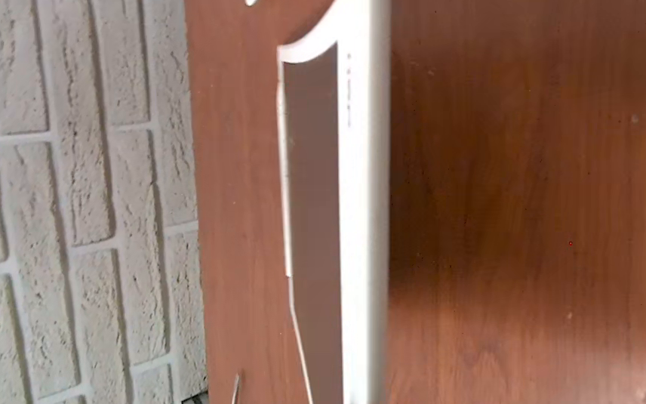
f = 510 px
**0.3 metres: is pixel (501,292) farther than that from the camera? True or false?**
false

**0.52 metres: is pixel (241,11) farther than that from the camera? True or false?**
false

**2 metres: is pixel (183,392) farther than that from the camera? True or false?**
false

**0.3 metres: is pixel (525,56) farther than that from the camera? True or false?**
false

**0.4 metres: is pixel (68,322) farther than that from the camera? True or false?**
true

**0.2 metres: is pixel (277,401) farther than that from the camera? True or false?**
true

